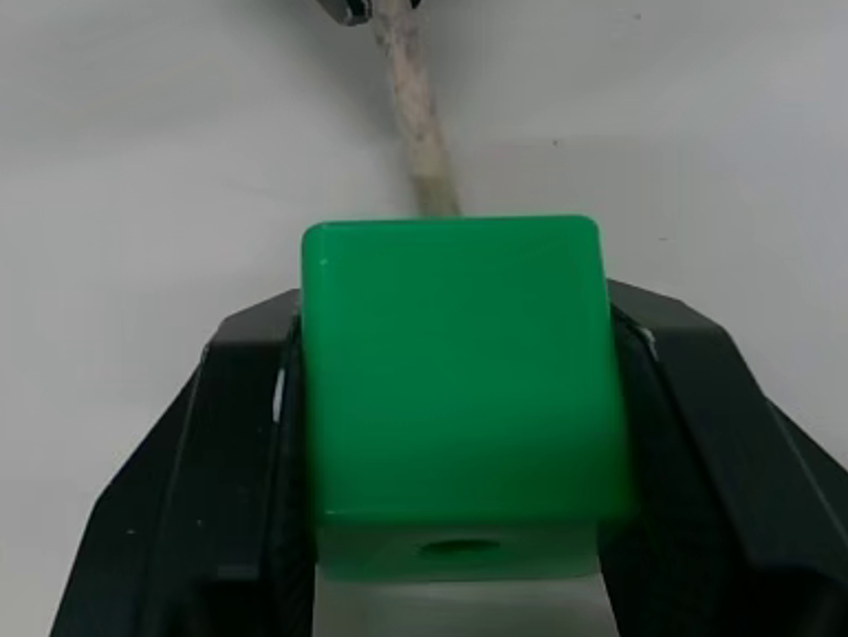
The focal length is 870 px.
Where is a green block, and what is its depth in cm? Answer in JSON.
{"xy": [463, 382], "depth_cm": 7.3}
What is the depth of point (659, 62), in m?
0.115
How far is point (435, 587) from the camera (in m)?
0.090
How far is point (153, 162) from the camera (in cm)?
11.6
